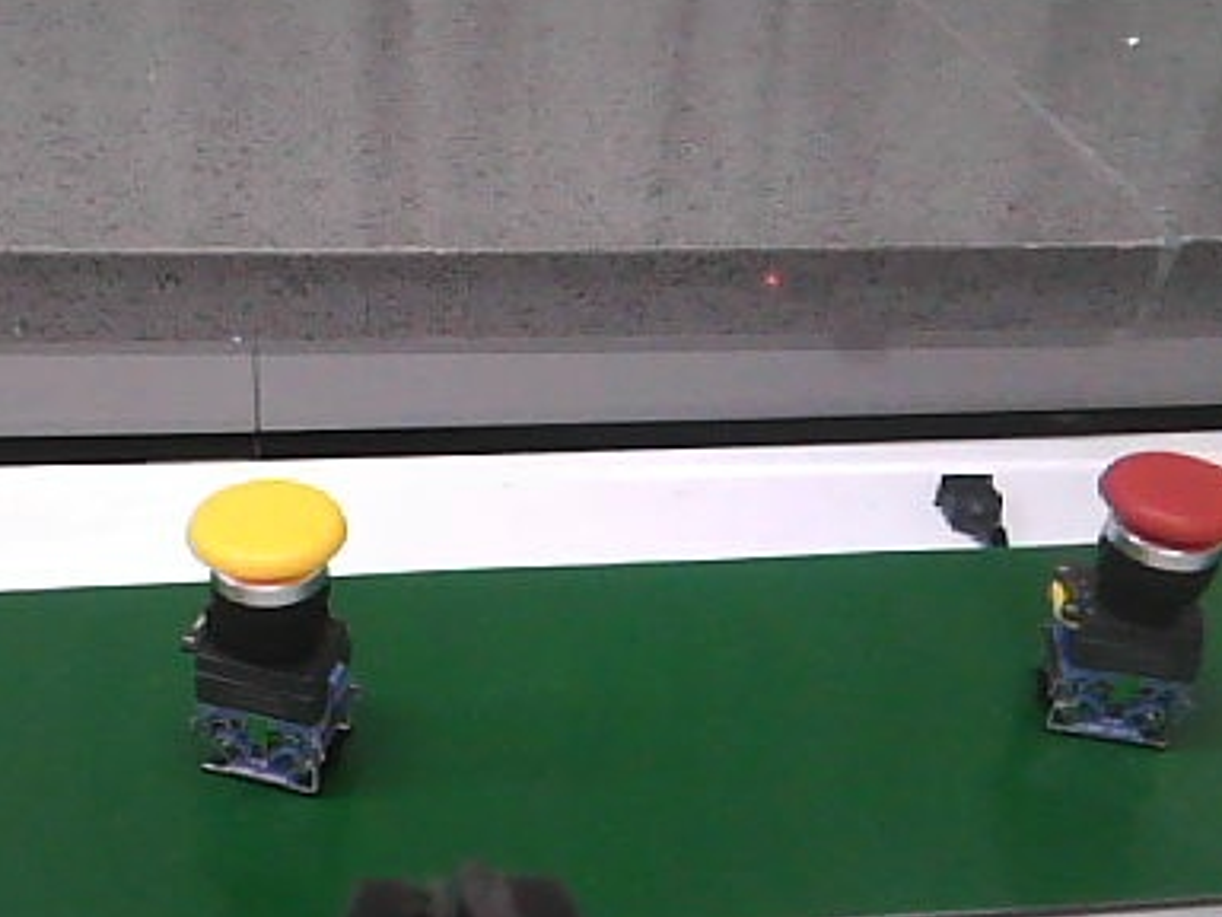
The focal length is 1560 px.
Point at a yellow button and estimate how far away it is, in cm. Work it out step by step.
Location: (256, 533)
Opposite edges: (189, 533), (345, 533)
Size in pixels = 345 − 189 = 156 px
Physical size ≈ 3.7 cm
Distance = focal length × physical size ÷ size in pixels = 1560 × 3.7 ÷ 156 = 37.0 cm
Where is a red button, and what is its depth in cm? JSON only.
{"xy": [1175, 501], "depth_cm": 39.4}
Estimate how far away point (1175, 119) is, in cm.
74.5
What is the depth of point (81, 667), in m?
0.44
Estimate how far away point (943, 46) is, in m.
0.82
